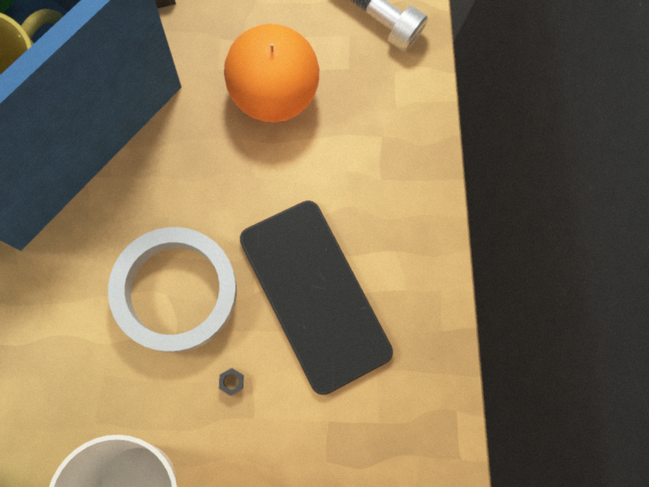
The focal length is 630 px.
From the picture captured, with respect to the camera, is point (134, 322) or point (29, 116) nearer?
point (29, 116)

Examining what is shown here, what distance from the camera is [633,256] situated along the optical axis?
0.61 m

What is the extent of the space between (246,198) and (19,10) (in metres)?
0.27

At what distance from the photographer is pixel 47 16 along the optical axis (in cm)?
47.7

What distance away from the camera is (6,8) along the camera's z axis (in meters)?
0.55

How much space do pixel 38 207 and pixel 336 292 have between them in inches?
9.92

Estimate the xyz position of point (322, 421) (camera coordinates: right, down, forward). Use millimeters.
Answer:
(-2, 147, 520)

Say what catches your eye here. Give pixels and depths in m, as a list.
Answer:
- phone (315, 297): 0.533 m
- nut (222, 379): 0.511 m

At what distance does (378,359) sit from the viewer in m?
0.53

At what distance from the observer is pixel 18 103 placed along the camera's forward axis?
0.40 meters

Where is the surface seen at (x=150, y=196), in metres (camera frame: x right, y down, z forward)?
(-0.152, -0.042, 0.549)

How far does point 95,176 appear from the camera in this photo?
0.55m

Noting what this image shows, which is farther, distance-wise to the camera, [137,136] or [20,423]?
[137,136]

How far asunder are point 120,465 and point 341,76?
0.39m

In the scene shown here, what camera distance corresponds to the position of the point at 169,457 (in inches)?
19.85

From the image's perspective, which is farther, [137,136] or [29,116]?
[137,136]

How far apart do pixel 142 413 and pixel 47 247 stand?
0.530 feet

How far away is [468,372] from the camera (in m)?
0.54
